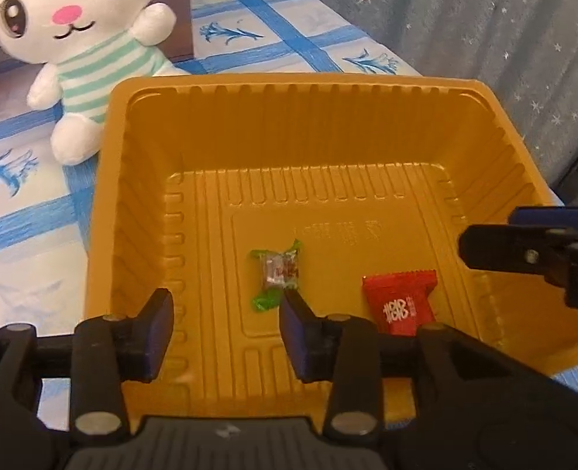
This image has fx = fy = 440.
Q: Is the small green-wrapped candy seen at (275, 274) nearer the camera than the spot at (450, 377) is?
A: nope
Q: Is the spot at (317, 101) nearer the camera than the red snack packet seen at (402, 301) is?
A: nope
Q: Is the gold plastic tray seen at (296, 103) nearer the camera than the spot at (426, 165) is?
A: yep
